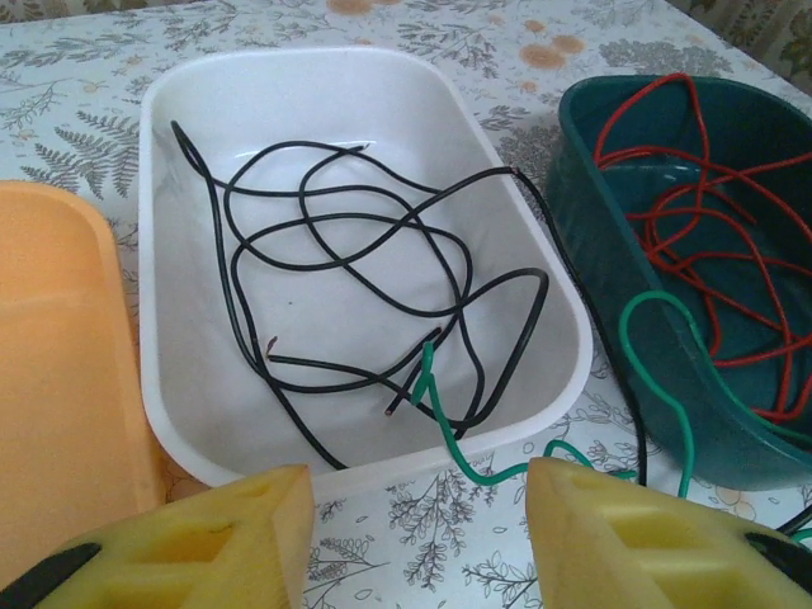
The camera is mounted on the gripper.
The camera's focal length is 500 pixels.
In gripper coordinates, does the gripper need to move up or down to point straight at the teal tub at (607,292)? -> It's down.
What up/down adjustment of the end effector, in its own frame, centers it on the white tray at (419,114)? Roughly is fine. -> Go 5 cm up.
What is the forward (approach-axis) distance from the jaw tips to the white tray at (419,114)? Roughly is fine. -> 25 cm or so.
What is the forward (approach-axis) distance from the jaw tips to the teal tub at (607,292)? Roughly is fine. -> 16 cm or so.
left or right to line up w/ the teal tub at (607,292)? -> The answer is right.
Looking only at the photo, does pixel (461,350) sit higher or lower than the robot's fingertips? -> Pixel (461,350) is higher in the photo.
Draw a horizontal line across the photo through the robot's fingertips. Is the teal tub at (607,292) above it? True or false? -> True.
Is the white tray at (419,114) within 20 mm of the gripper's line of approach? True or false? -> False
